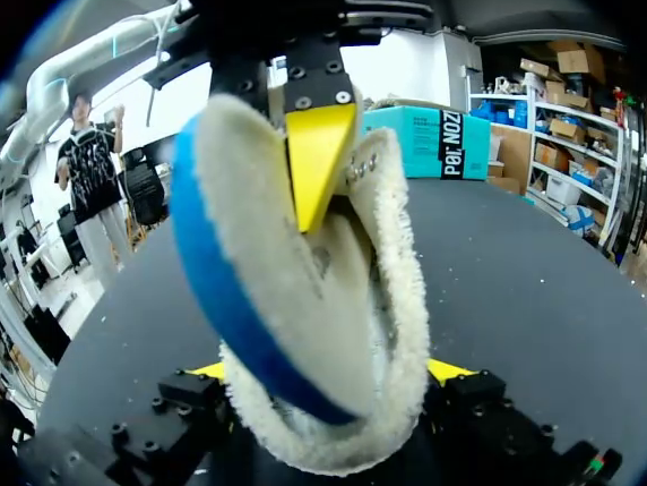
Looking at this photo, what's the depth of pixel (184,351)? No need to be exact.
It's 5 in away.
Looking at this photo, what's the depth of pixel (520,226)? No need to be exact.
It's 9 in away.
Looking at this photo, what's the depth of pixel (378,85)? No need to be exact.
It's 114 in away.
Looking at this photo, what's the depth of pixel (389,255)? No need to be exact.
It's 3 in away.
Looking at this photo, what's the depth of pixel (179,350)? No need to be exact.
It's 5 in away.
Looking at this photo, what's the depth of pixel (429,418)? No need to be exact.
It's 3 in away.
